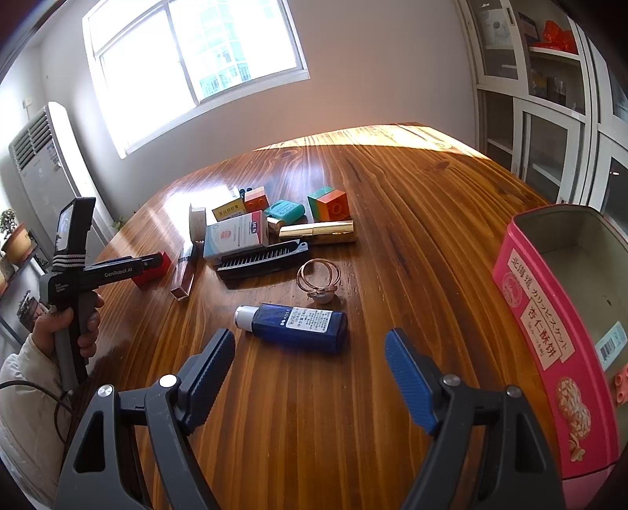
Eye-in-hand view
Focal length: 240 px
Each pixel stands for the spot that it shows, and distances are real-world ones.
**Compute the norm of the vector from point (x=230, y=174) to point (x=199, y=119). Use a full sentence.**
From point (x=230, y=174) to point (x=199, y=119) it is 0.895 m.

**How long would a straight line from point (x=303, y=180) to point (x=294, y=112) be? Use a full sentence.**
Point (x=303, y=180) and point (x=294, y=112) are 0.944 m apart.

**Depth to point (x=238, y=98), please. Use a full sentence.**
Point (x=238, y=98) is at a depth of 1.035 m.

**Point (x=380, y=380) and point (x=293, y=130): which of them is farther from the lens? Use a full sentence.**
Between point (x=380, y=380) and point (x=293, y=130), the more distant from the lens is point (x=293, y=130).

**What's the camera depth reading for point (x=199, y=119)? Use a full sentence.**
The estimated depth of point (x=199, y=119) from the camera is 1.091 m.

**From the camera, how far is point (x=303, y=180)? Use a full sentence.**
The distance between the lens and point (x=303, y=180) is 0.415 m.

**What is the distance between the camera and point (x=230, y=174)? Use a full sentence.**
From where the picture was taken, point (x=230, y=174) is about 0.581 m away.

